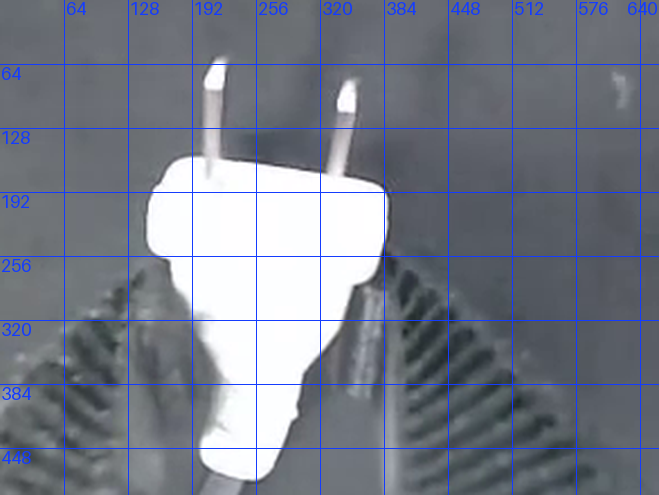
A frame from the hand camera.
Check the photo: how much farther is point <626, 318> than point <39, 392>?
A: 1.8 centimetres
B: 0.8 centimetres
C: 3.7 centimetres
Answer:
C
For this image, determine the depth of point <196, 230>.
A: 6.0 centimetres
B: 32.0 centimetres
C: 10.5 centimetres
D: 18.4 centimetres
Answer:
C
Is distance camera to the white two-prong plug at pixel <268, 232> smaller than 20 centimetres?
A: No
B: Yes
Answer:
B
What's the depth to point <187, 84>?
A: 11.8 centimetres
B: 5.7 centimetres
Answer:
A
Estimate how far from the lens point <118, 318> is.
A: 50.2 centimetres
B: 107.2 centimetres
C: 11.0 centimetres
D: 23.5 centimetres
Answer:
C
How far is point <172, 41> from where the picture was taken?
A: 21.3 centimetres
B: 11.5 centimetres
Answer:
B
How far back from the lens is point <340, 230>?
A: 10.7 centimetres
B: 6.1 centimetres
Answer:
A
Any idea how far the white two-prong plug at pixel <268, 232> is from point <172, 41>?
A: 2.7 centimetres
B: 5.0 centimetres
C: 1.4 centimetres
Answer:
A
